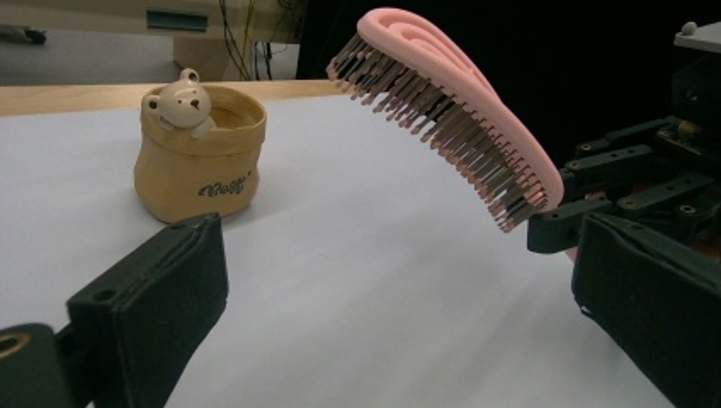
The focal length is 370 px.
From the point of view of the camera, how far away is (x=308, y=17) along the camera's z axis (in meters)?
1.384

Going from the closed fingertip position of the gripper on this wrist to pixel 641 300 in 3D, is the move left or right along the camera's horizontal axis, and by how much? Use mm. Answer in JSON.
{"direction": "right", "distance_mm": 45}

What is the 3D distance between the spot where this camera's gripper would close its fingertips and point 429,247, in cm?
22.5

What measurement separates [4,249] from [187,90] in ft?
0.449

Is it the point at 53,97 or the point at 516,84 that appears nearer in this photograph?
the point at 53,97

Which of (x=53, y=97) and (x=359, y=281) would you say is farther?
(x=53, y=97)

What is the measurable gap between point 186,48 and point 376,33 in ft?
6.582

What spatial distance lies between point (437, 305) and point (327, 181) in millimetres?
159

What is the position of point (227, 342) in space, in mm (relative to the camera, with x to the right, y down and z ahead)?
(-74, 77, 204)

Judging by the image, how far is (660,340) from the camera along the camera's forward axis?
0.068 metres

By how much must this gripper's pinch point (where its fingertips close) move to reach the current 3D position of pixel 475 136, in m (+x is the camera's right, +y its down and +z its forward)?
(0.037, -0.035, 0.036)

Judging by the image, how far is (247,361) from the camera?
20.0 centimetres

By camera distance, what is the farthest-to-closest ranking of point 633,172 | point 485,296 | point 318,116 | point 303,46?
point 303,46 → point 318,116 → point 485,296 → point 633,172

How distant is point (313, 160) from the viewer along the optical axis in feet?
1.266

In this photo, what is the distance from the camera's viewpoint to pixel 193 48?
1.742 m

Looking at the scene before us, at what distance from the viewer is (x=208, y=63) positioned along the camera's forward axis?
5.553 ft

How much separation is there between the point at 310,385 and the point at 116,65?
1.971m

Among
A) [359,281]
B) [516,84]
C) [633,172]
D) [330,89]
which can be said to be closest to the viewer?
[633,172]

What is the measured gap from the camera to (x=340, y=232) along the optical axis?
309mm

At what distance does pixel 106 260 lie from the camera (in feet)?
0.722

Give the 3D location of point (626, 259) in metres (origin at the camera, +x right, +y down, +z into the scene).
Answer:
(0.054, 0.011, 0.074)

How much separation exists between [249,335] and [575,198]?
0.676 ft

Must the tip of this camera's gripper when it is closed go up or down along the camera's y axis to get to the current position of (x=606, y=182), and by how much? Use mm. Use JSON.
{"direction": "up", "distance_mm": 20}

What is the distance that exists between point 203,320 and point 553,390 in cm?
25.7

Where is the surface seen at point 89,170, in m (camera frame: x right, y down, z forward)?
(-0.204, -0.025, 0.275)

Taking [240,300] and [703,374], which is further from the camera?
[240,300]

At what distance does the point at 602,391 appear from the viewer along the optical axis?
10.21 inches
